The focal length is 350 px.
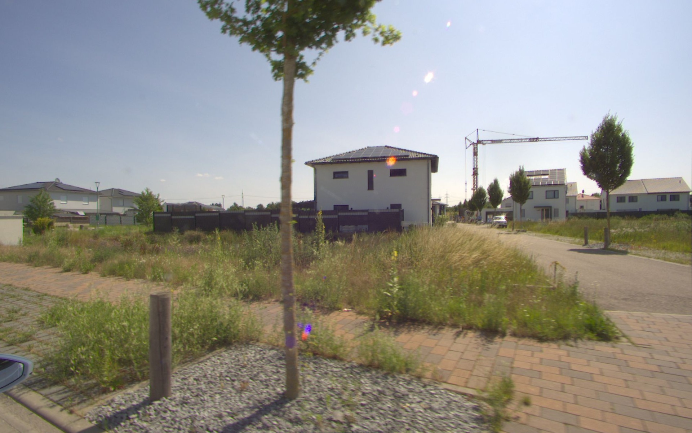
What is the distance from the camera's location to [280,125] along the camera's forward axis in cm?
259

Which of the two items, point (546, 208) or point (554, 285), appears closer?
point (554, 285)

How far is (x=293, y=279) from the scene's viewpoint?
7.44 metres

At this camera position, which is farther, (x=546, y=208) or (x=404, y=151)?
(x=546, y=208)

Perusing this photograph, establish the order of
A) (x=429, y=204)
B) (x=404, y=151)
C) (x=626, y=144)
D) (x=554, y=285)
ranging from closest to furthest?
(x=554, y=285) < (x=626, y=144) < (x=429, y=204) < (x=404, y=151)

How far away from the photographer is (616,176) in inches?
647

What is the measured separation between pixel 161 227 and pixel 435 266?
32188 mm

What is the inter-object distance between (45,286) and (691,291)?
13.0 metres

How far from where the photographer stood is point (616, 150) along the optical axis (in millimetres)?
16110

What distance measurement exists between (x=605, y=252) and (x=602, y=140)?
5.41 metres

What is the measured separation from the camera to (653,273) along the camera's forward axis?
28.5 ft

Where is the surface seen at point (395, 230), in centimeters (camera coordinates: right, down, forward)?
(356, 49, 2589)

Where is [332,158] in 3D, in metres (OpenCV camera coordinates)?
(-1.35, -5.88, 33.70)

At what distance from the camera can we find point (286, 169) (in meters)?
2.70

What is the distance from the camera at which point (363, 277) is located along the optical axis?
7.05 meters

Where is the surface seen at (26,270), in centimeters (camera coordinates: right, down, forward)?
(-920, 130, 1017)

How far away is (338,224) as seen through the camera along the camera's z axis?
28993mm

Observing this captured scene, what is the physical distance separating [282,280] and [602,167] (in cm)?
1645

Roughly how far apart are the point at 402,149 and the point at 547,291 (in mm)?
28807

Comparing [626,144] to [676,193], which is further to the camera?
[676,193]

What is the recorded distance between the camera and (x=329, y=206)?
32910 mm

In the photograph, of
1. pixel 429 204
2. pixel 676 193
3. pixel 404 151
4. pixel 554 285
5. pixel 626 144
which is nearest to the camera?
pixel 554 285

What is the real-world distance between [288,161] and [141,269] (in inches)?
327
